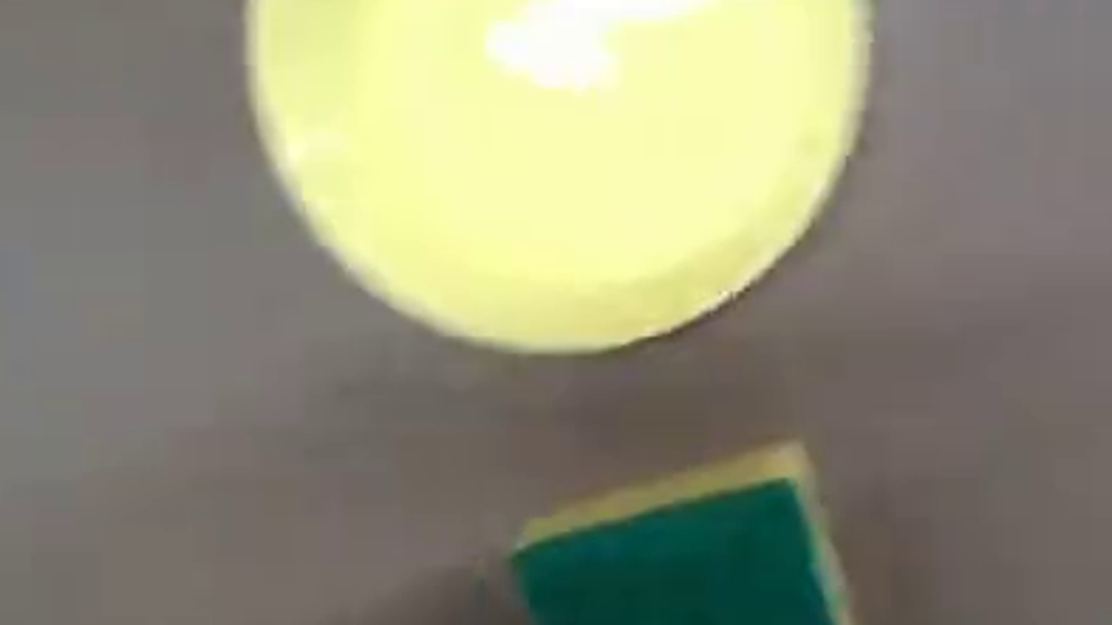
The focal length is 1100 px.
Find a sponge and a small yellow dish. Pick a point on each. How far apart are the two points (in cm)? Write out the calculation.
Sponge: at (688, 598), depth ≈ 24.5 cm
Small yellow dish: at (556, 18), depth ≈ 25.0 cm
Gap in the image plane ≈ 13.5 cm
Depth gap = 25.0 - 24.5 = 0.5 cm
Distance = √(gap in the image plane² + depth gap²) = √(13.5² + 0.5²) = 13.5 cm
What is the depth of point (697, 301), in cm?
22.1
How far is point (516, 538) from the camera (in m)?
0.275
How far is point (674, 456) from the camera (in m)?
0.271
